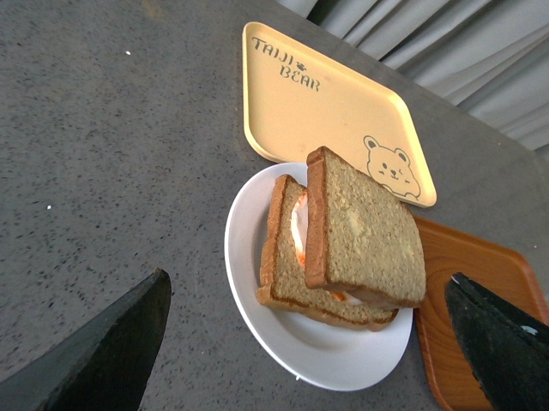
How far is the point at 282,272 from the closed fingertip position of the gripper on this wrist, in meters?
0.153

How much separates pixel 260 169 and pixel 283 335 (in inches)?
6.39

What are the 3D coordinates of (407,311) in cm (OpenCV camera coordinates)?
(12.3, 9.4, 31.5)

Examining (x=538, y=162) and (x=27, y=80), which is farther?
(x=538, y=162)

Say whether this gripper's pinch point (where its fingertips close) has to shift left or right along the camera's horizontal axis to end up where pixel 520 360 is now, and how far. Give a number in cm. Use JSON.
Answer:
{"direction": "right", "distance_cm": 4.4}

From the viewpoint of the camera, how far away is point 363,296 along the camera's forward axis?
25.4cm

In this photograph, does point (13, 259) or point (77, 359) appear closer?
point (77, 359)

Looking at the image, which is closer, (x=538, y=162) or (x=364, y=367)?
(x=364, y=367)

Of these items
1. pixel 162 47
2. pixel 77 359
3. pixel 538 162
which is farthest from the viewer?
pixel 538 162

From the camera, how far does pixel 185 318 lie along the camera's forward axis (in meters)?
0.237

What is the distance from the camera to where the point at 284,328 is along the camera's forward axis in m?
0.252

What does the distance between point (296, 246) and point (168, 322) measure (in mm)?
108

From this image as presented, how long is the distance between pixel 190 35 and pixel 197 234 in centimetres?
24.5

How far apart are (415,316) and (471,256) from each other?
17.3cm

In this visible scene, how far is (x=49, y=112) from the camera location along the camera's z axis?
0.255m

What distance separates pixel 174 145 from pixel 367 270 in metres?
0.192

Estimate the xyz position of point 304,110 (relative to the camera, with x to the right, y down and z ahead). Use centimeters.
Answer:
(3.7, -12.3, 42.3)

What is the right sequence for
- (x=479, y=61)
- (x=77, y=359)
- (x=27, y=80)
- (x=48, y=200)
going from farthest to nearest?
1. (x=479, y=61)
2. (x=27, y=80)
3. (x=48, y=200)
4. (x=77, y=359)

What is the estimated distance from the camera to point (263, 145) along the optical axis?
1.158 ft

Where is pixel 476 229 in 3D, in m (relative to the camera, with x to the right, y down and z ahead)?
(0.306, 0.029, 0.513)

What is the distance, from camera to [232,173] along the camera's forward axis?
1.046 feet

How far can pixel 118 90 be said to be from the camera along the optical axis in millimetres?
297

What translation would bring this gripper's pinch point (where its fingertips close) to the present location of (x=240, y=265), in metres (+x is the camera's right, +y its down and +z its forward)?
(-0.033, 0.019, 0.148)

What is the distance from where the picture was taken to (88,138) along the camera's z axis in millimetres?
261

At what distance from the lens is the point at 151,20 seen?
1.191 ft

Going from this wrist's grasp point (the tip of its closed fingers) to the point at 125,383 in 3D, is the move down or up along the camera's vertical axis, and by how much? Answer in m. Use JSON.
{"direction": "down", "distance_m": 0.018}

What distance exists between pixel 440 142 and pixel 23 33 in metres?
0.590
